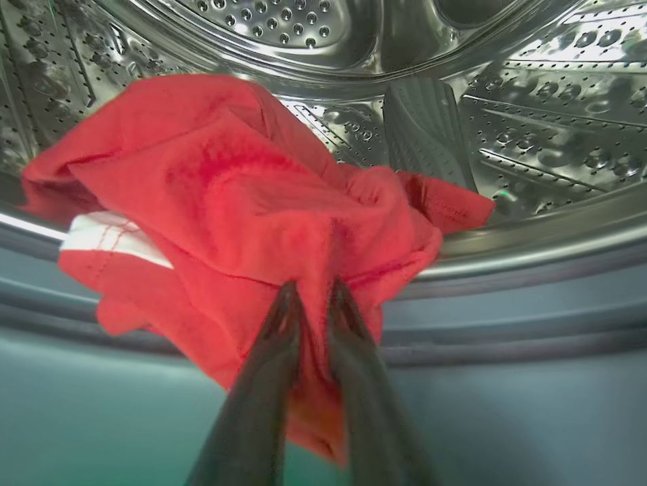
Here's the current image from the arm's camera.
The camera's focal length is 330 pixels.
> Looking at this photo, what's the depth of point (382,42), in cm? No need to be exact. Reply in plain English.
Point (382,42) has a depth from the camera of 31 cm.
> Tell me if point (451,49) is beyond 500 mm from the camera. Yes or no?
No
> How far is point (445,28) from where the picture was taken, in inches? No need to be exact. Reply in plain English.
Point (445,28) has a depth from the camera of 11 in.
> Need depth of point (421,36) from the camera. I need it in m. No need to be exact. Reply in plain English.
The camera sees point (421,36) at a depth of 0.30 m.
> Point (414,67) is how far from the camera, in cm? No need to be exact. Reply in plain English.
The distance from the camera to point (414,67) is 31 cm.
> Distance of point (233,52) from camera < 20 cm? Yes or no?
No
